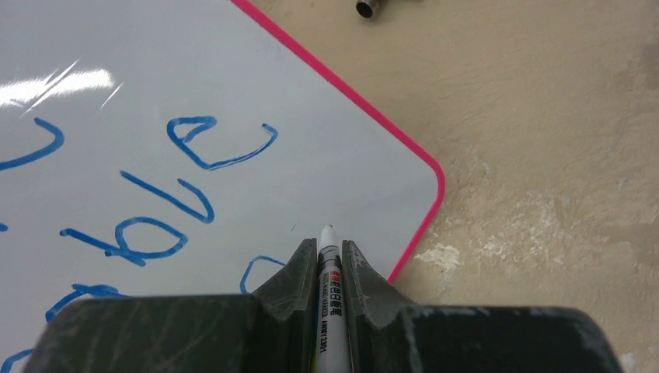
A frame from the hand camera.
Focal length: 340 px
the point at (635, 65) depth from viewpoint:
245 millimeters
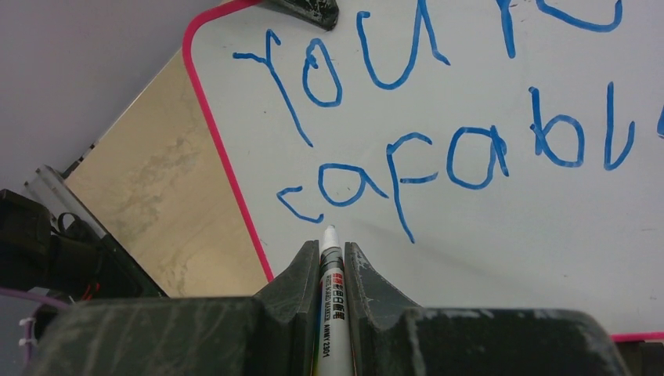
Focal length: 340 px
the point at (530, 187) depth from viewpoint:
214 millimeters
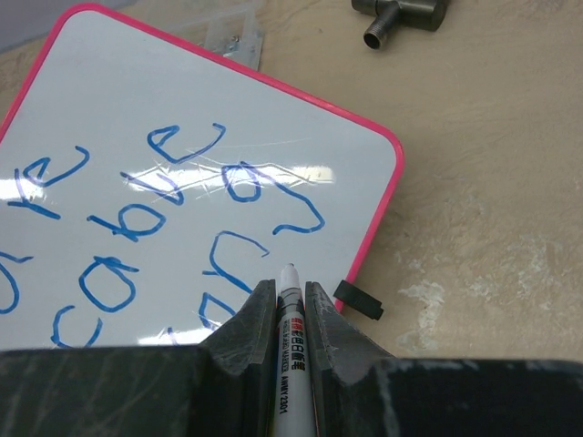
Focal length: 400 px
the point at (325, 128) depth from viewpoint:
282 millimeters
